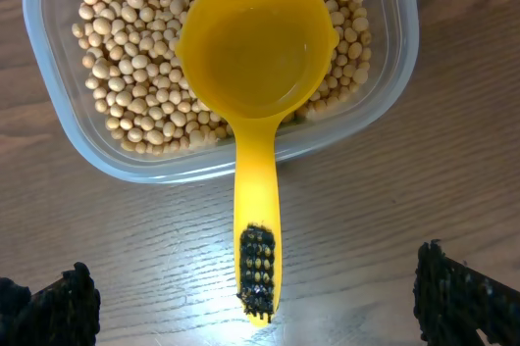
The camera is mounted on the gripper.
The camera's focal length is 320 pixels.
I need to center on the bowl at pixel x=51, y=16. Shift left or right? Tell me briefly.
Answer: Easy: left.
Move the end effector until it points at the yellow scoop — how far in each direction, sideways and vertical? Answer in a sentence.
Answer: 0.4 centimeters to the right and 6.5 centimeters up should do it.
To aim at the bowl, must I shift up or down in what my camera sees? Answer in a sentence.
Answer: Move the hand up.
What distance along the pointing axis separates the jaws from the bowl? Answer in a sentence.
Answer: That'd be 8.1 centimeters.
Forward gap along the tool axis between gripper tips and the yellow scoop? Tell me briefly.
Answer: 8.6 centimeters.
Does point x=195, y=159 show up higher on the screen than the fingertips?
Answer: Yes.
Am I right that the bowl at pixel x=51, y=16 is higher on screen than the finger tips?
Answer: Yes.
